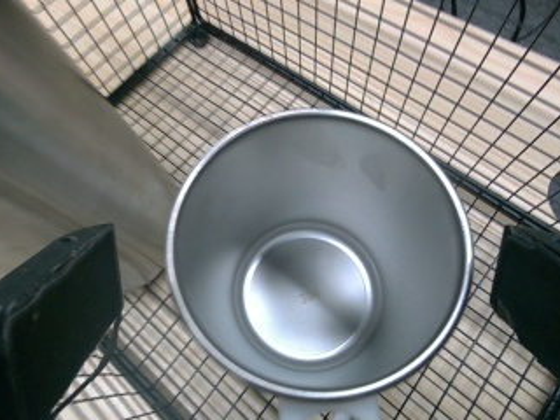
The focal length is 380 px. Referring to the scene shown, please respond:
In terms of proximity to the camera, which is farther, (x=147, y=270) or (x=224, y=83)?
(x=224, y=83)

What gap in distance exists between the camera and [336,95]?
10.11 inches

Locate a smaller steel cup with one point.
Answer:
(319, 263)

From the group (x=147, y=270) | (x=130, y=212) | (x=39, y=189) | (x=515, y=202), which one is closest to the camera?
(x=39, y=189)

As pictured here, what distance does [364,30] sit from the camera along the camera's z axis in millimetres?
288

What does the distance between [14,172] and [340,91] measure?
0.211 meters

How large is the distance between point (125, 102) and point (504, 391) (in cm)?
29.2

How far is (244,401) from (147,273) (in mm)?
82

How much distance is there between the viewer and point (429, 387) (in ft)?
0.631

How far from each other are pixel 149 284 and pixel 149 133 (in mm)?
106

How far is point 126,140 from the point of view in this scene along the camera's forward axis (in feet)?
0.496

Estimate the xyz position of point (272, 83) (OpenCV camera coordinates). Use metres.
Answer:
(-0.006, -0.090, 0.269)

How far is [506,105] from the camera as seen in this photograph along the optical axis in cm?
25.2

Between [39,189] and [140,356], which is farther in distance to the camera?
[140,356]

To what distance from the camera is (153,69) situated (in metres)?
0.282

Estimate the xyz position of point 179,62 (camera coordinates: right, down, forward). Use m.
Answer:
(-0.075, -0.111, 0.282)

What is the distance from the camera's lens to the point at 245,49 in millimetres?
279

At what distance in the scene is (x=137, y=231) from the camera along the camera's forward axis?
0.539 ft
